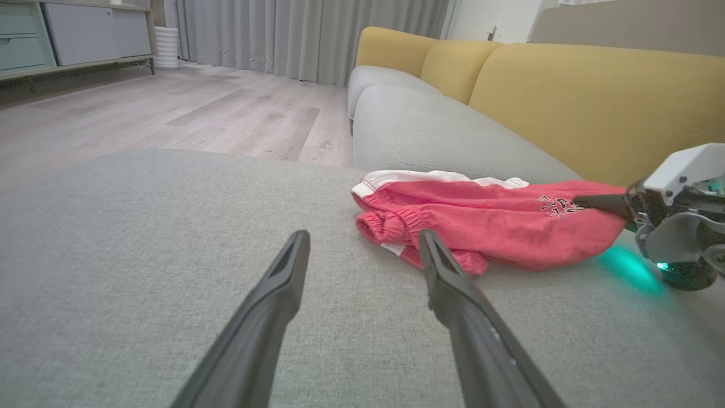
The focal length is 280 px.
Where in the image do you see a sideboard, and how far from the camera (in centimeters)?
[85,34], 156.7 centimeters

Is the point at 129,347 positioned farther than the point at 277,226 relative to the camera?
No

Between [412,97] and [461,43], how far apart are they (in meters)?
1.07

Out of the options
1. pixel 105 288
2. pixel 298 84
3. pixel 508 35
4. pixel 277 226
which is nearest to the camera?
pixel 105 288

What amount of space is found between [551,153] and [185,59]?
385.4cm

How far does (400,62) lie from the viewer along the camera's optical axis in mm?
2513

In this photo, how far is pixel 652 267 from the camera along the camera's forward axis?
0.874 ft

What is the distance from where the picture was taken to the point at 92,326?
15.1 centimetres

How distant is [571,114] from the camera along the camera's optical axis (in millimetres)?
829

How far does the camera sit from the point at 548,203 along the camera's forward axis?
0.28m

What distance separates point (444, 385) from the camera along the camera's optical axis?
0.516ft

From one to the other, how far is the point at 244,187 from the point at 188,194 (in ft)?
0.18

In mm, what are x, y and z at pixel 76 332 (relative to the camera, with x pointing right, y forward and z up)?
(-160, 147, -66)

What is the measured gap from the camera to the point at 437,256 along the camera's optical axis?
0.09 meters

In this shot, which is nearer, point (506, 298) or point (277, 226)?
point (506, 298)

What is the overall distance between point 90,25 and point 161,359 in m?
2.47

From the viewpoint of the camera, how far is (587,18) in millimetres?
1172

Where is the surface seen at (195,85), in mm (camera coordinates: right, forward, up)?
(-1361, 2220, 1074)
